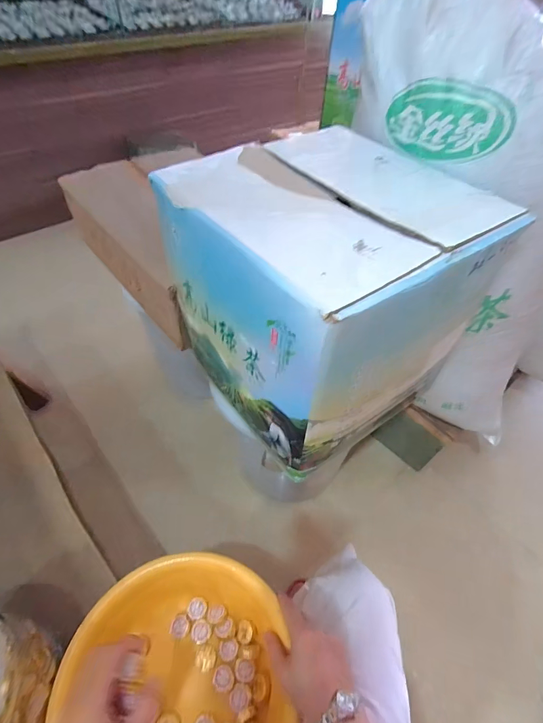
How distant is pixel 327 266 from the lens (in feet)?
1.418

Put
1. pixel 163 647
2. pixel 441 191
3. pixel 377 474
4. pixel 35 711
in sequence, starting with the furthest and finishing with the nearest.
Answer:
pixel 377 474, pixel 441 191, pixel 163 647, pixel 35 711

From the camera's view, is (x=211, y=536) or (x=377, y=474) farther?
(x=377, y=474)

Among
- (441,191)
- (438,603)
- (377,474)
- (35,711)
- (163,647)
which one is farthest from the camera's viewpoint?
(377,474)

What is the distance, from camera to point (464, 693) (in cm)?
83.7

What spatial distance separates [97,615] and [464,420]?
92.6cm

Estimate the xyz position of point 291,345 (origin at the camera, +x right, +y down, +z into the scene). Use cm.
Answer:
(2.4, -1.9, 44.0)

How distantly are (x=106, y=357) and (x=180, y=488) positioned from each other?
0.694m

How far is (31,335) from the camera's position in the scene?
1.729 meters

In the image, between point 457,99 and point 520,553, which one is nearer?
point 457,99

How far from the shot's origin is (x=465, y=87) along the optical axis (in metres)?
0.547

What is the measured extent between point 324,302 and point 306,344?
0.184ft

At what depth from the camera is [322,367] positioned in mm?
422

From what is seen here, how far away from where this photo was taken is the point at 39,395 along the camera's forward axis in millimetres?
1196

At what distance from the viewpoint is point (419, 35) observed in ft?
1.910

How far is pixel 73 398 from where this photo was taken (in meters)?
1.450

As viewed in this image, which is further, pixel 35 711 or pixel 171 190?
pixel 171 190

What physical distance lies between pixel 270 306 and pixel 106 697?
41.5 cm

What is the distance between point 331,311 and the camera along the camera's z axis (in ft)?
1.209

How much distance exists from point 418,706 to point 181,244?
3.726ft

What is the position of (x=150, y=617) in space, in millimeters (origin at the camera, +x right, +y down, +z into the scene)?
(-173, 367, 520)

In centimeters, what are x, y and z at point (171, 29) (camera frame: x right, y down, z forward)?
(-52.2, -174.2, 201.2)

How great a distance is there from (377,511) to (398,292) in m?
0.904
